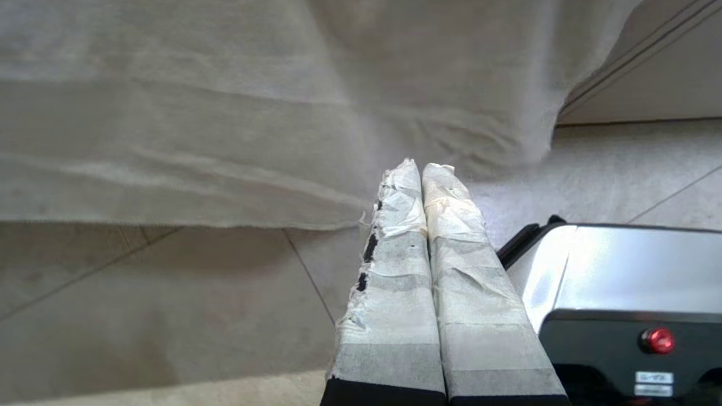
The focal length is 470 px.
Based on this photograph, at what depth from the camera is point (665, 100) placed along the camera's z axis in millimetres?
636

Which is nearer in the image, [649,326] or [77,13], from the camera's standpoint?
[77,13]

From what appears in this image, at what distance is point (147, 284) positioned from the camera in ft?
2.306

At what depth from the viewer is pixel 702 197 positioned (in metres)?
0.778

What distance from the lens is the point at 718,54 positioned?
0.503m

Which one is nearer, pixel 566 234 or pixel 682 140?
pixel 566 234

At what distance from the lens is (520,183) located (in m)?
0.757

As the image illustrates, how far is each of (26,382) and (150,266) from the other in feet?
0.753

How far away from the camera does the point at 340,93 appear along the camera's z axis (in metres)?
0.383

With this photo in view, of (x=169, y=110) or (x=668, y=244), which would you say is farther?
(x=668, y=244)

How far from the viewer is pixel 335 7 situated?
33.1 cm

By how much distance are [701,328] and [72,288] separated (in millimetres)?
820

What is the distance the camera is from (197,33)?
315 mm

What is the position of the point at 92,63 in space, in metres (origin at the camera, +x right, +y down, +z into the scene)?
(-0.177, -0.092, 0.317)

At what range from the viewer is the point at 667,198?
773mm

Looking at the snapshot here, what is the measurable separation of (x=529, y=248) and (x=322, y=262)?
1.099 feet

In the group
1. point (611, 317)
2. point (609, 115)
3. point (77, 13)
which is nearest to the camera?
point (77, 13)

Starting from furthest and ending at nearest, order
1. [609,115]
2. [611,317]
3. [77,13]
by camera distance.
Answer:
[609,115] > [611,317] > [77,13]

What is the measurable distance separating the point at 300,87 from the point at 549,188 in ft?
1.767

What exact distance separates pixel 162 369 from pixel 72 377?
12.5 centimetres

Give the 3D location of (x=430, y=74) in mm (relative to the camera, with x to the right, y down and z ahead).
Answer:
(59, -109, 394)

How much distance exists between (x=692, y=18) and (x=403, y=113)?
0.283m

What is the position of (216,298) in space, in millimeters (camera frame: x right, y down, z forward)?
(-215, 143, 704)
